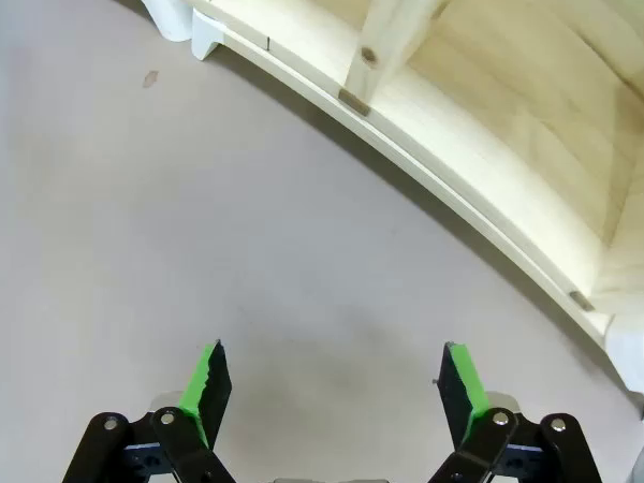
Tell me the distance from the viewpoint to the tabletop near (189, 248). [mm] 249 mm.
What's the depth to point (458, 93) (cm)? 21.3 cm.
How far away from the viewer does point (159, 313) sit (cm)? 23.9 cm.
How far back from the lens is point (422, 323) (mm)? 260 mm.
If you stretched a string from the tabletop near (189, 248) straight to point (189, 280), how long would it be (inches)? 0.8 in.
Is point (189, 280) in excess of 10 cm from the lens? Yes.
